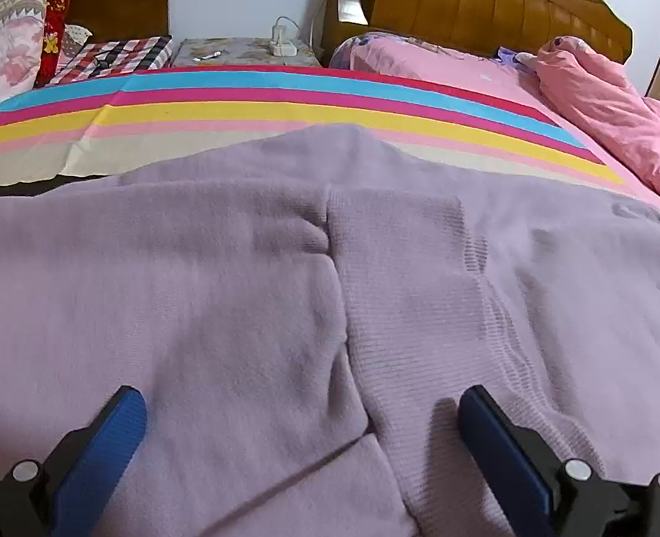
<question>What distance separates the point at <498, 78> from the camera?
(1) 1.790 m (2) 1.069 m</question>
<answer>2</answer>
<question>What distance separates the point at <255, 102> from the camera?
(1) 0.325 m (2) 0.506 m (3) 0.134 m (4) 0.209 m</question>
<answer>1</answer>
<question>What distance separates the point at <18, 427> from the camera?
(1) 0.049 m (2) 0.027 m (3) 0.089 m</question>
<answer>3</answer>
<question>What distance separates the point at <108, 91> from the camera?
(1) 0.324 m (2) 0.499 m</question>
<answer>1</answer>
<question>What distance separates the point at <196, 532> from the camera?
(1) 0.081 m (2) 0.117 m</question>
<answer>1</answer>
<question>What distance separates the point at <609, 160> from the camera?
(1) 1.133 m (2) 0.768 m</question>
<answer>2</answer>
